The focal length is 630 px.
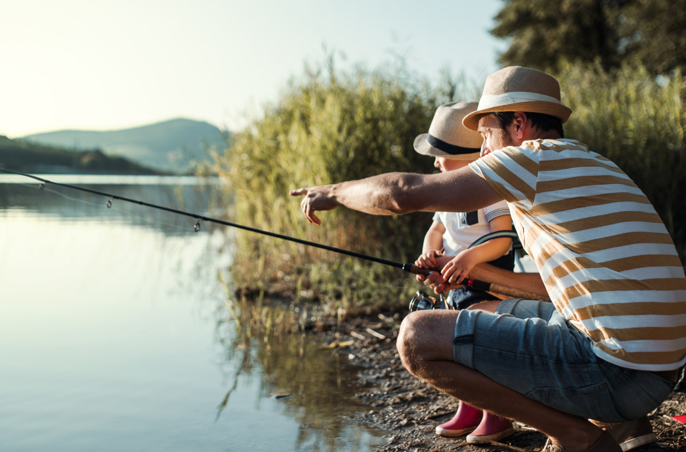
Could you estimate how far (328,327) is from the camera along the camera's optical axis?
5.02m

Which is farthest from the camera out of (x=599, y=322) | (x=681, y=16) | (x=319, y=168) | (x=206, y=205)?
(x=681, y=16)

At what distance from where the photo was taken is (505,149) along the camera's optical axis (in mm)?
1945

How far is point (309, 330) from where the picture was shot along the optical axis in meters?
5.03

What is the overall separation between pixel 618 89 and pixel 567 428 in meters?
8.24

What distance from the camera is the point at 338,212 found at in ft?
20.2

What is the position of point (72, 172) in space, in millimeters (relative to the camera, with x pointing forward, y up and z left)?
(40764, 3519, 17788)

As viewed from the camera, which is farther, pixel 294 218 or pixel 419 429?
pixel 294 218

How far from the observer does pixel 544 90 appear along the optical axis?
217 centimetres

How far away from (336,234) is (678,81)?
17.0ft

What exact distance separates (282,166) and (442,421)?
14.4 ft

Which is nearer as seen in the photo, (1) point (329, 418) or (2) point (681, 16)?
(1) point (329, 418)

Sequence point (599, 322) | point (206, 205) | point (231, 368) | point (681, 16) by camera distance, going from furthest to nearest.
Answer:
point (681, 16)
point (206, 205)
point (231, 368)
point (599, 322)

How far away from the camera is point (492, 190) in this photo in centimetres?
192

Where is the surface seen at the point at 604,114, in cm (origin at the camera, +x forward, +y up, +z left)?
(762, 134, -315)

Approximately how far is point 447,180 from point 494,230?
0.92 metres

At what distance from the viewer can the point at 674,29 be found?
674 inches

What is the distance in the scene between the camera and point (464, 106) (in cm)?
293

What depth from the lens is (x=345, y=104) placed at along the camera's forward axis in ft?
21.4

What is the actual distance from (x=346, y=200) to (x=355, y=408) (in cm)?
154

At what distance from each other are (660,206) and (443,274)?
517cm

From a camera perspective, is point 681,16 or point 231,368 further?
point 681,16

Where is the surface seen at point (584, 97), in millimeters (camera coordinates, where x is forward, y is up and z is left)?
(9389, 1906, -3586)
